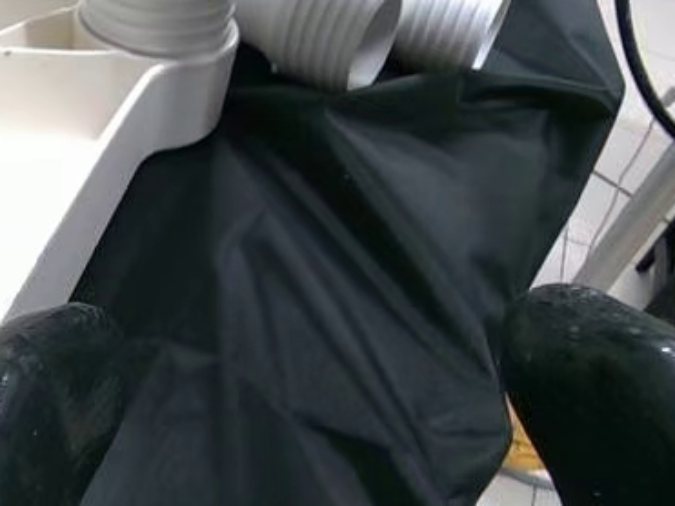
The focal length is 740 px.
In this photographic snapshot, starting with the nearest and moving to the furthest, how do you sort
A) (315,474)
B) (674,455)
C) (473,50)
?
1. (674,455)
2. (315,474)
3. (473,50)

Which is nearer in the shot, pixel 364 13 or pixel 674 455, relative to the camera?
pixel 674 455

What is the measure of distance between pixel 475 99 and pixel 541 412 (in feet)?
0.76

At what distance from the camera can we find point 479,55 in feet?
1.04

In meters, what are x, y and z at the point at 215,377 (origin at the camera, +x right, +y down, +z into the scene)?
(-0.031, 0.032, 0.185)

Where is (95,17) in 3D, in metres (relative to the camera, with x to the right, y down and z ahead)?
(-0.070, -0.068, 0.207)

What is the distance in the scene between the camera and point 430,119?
283mm

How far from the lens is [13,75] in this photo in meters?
0.20

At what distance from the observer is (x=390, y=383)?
0.20 metres

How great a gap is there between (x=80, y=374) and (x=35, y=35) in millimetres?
160

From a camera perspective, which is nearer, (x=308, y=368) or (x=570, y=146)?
(x=308, y=368)

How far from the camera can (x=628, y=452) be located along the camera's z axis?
0.08m

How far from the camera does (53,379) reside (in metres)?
0.07

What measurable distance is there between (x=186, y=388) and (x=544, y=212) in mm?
169

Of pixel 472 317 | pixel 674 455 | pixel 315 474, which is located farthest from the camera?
pixel 472 317

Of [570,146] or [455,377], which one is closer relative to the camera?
[455,377]

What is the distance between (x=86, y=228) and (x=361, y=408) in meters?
0.09

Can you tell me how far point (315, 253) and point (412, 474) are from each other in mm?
72

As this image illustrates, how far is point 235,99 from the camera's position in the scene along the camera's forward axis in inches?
10.01

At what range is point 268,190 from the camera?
0.23m

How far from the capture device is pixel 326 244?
0.23 meters

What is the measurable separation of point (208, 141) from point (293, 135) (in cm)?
2.9

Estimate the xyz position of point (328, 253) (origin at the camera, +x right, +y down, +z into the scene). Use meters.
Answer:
(-0.003, 0.000, 0.224)
